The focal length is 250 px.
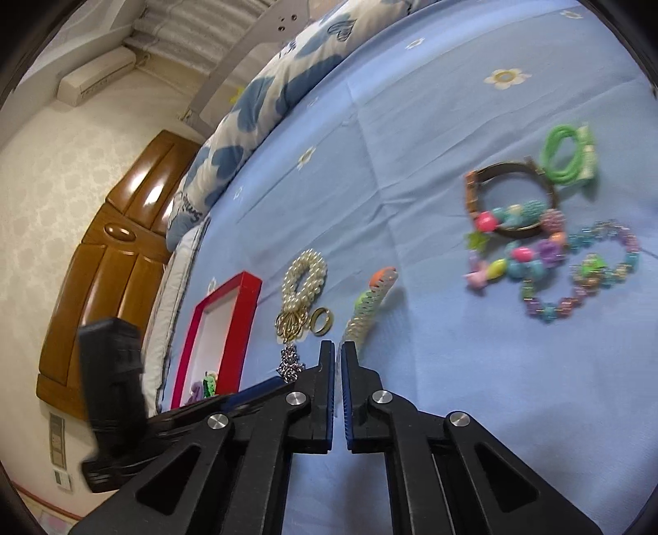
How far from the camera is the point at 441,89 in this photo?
8.28 inches

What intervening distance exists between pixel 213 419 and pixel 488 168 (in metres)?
0.194

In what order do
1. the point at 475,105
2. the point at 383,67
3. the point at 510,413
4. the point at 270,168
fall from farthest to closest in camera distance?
the point at 270,168, the point at 383,67, the point at 475,105, the point at 510,413

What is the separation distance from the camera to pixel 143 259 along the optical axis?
96.0 cm

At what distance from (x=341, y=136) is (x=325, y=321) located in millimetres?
279

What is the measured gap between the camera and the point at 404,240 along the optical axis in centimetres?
17.7

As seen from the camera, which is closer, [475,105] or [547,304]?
[547,304]

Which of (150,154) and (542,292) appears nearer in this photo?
(542,292)

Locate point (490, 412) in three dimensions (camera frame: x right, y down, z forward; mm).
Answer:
(72, 60, 90)

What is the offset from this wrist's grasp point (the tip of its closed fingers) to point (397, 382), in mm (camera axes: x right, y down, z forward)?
(35, 20, 5)

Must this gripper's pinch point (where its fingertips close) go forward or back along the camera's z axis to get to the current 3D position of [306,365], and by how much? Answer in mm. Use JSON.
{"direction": "forward", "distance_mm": 66}

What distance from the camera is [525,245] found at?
10.4cm

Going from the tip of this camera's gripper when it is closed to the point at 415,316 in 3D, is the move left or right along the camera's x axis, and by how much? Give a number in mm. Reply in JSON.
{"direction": "right", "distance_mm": 47}

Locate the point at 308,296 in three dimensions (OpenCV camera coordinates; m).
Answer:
(-0.023, 0.012, 0.221)

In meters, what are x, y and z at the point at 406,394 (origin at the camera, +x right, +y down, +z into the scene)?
(0.040, 0.062, 0.126)

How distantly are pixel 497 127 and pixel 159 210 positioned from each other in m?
1.467

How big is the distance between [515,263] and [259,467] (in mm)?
135

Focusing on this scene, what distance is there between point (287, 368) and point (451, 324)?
0.142 meters

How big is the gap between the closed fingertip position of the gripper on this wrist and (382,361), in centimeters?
3.6

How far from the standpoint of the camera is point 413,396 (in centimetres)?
12.3

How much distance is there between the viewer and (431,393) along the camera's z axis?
117mm

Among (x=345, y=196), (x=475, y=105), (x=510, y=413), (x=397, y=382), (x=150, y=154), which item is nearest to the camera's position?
(x=510, y=413)

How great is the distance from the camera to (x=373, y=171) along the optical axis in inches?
9.39

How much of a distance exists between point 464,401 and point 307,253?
7.52 inches

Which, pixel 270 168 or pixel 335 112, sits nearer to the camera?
pixel 335 112

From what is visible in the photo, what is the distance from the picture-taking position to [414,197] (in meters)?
0.186

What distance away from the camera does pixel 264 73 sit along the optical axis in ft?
2.108
